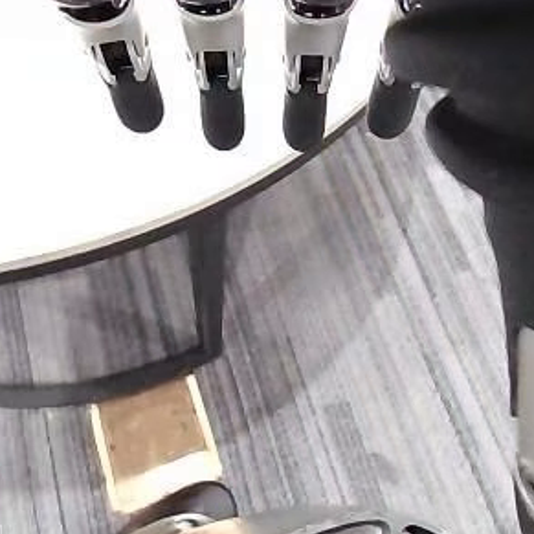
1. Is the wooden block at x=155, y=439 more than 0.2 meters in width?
No
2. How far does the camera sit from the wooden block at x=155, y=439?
Roughly 556 millimeters from the viewpoint.
